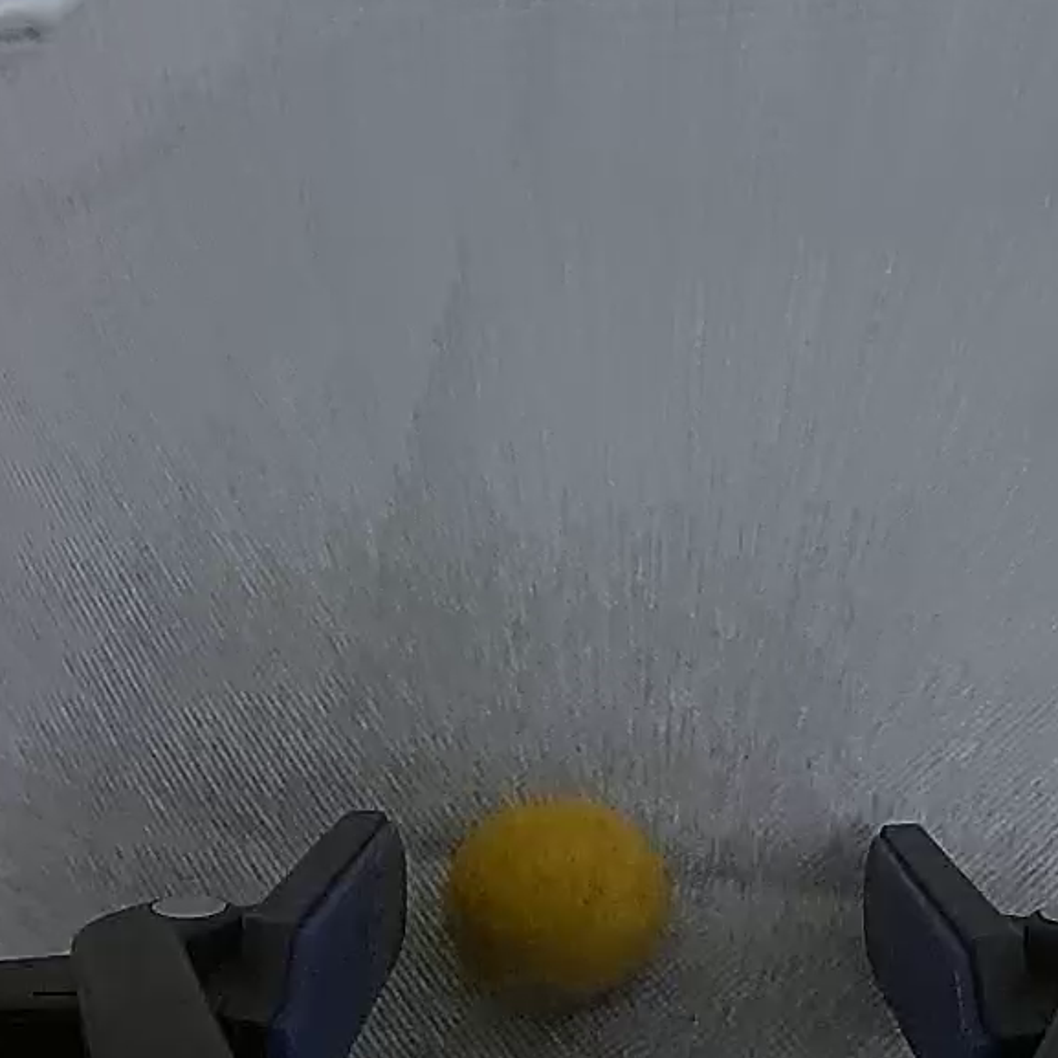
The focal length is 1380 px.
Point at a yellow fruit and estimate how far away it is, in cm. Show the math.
Pixel: (552, 890)
Edge pixels: (446, 903), (668, 903)
Span in pixels = 668 - 446 = 222 px
Real span ≈ 2.6 cm
Distance = focal length · real span / span in pixels = 1380 · 2.6 / 222 = 16.2 cm
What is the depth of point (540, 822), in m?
0.161
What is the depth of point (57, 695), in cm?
19.8
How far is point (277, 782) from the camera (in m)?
0.185
